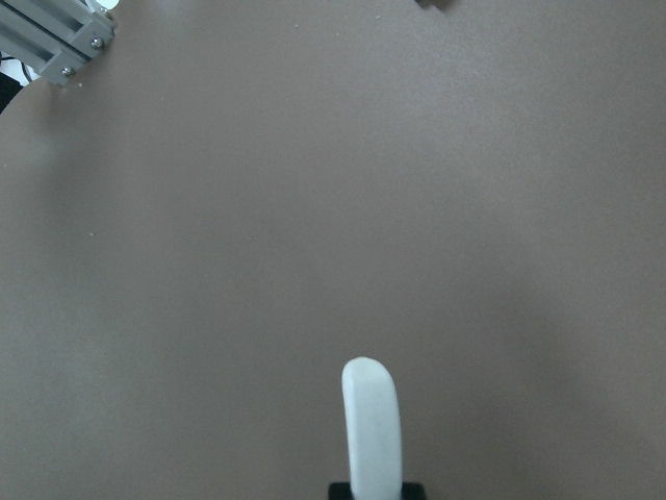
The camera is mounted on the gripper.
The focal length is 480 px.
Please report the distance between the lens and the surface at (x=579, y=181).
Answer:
approx. 9.7in
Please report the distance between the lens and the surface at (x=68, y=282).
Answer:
approx. 14.1in
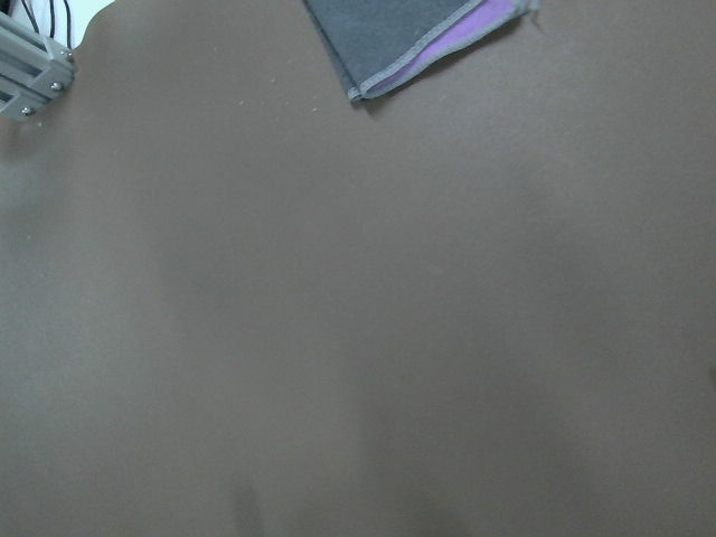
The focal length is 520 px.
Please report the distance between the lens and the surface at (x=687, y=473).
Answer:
approx. 9.8in
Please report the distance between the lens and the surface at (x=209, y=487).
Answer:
approx. 13.2in
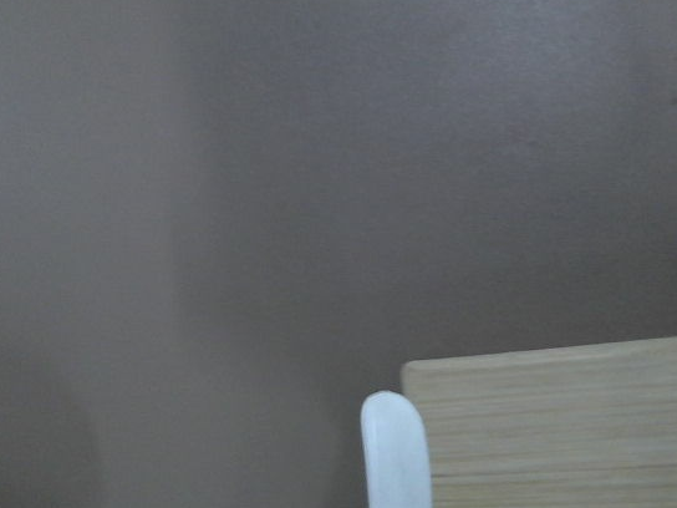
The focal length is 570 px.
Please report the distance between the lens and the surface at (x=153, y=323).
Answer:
approx. 9.8in
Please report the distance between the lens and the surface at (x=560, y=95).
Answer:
approx. 8.7in
